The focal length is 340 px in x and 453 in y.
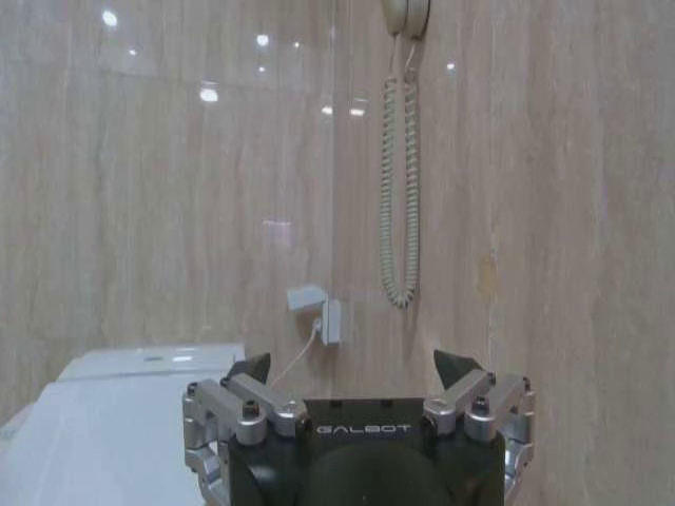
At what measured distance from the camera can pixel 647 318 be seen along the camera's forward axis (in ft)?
0.542

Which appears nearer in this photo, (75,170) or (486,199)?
(486,199)

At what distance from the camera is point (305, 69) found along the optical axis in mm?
1011

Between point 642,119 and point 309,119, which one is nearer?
point 642,119

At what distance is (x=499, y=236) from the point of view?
27.3 cm

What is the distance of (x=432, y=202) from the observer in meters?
0.385

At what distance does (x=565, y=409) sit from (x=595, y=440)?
0.021 metres

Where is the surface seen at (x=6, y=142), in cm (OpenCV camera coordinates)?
(-81.8, -22.0, 82.9)

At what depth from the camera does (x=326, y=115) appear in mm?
1016

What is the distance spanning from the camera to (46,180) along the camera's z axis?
849 mm

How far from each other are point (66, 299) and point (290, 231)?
57.9 cm

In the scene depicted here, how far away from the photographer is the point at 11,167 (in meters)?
0.830

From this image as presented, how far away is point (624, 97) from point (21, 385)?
117.2cm

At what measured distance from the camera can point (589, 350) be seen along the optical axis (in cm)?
19.5

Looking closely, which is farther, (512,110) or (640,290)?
(512,110)

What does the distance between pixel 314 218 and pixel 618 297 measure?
859 millimetres

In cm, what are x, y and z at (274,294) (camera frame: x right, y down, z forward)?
(-19.1, 6.9, 97.7)

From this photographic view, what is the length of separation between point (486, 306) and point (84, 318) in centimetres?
97.0

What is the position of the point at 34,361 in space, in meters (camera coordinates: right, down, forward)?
(-0.759, 0.182, 0.837)

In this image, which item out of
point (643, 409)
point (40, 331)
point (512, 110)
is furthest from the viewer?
point (40, 331)

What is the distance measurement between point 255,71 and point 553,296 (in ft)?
3.123

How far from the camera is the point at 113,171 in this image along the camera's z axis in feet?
2.907

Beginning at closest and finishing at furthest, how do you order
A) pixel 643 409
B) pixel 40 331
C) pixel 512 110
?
1. pixel 643 409
2. pixel 512 110
3. pixel 40 331
